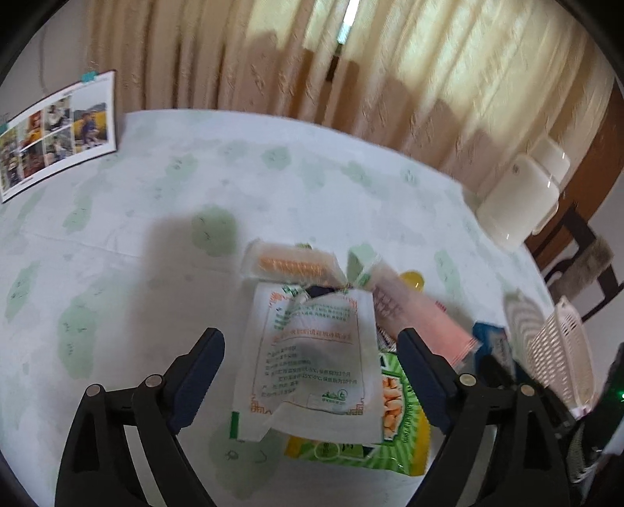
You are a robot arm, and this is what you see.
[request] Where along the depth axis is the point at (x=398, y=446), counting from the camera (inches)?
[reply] Approximately 4.2 inches.
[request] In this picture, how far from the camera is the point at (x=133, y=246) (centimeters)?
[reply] I'd estimate 18.0 centimeters.
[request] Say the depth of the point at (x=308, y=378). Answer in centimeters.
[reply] Close to 12.4 centimeters.
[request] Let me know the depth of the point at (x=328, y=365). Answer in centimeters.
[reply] I'd say 13.0 centimeters.
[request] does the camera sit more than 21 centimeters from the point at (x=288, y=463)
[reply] no
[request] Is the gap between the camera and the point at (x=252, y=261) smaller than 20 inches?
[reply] yes
